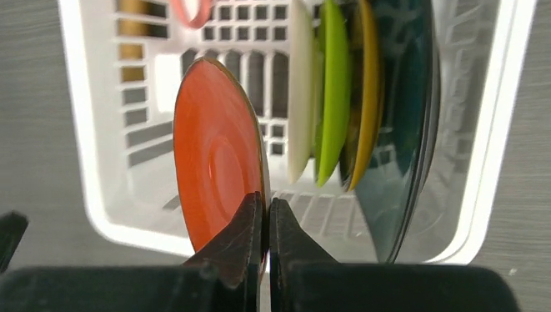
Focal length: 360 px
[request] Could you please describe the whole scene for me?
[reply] A black gripper is holding an oval-looking red-orange plate over a white slatted basket or rack. Several other dishes in white, green, yellow and dark teal stand on edge inside it. The basket rests on a grey surface.
[request] Find the distance between the red-orange dish seen at x=214, y=152 and pixel x=546, y=216. Report lengths in inches. Roughly is fine.
[reply] 13 in
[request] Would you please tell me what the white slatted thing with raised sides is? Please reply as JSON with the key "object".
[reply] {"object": "basket or dish rack"}
[request] Which is further off, pixel x=484, y=62 or the red-orange dish seen at x=214, y=152?
[reply] pixel x=484, y=62
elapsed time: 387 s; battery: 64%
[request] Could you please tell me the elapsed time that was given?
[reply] The elapsed time given is 387 s.
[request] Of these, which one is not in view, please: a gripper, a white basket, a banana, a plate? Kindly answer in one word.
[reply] Banana
